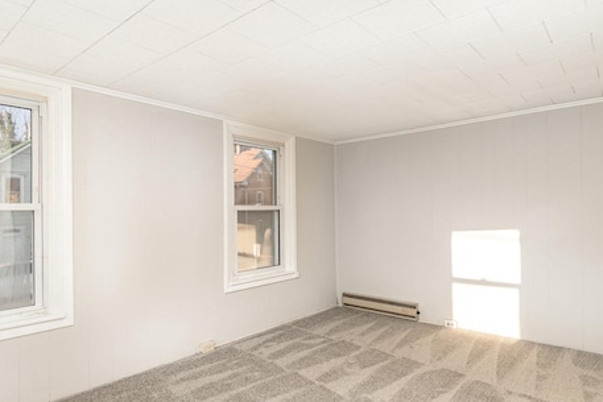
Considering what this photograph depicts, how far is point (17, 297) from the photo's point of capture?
2.61 meters

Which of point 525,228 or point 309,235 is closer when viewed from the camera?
point 525,228

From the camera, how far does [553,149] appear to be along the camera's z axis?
359cm

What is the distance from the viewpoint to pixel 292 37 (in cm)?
213

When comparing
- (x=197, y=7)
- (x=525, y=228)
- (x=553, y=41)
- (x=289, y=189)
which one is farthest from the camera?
(x=289, y=189)

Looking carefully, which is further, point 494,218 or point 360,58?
point 494,218

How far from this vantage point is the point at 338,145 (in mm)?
5252

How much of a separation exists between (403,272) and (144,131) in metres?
3.28

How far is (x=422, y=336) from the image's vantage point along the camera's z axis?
385cm

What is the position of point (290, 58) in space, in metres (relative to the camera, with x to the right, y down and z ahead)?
(-0.07, -0.90, 2.42)

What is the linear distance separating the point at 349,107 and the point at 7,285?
10.0 ft

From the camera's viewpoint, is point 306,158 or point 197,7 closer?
point 197,7

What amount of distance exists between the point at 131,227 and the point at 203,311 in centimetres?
107

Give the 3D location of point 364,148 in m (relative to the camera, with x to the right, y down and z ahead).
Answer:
(0.84, -0.69, 4.97)

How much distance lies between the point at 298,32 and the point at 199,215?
6.74 ft

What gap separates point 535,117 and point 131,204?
3854 mm

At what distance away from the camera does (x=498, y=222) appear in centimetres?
388

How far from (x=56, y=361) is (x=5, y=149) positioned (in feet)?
5.04

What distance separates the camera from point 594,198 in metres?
3.37

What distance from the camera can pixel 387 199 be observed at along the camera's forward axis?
473cm

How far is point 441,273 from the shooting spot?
13.9 feet

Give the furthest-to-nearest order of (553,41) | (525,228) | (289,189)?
(289,189) > (525,228) > (553,41)

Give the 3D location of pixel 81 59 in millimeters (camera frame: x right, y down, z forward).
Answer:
(-1395, -889, 2414)
